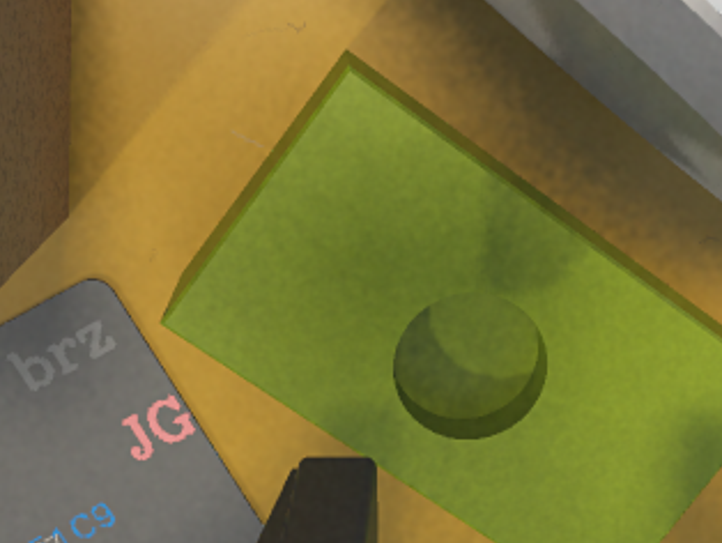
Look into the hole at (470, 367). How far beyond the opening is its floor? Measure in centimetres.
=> ~0.7 centimeters.
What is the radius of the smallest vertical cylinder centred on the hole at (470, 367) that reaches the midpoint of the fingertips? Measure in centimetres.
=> ~0.8 centimeters.
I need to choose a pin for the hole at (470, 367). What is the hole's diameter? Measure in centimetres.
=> ~1.9 centimeters.
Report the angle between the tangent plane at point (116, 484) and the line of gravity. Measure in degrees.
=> ~90°.
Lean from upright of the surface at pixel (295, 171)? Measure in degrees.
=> ~89°.
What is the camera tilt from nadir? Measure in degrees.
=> ~16°.
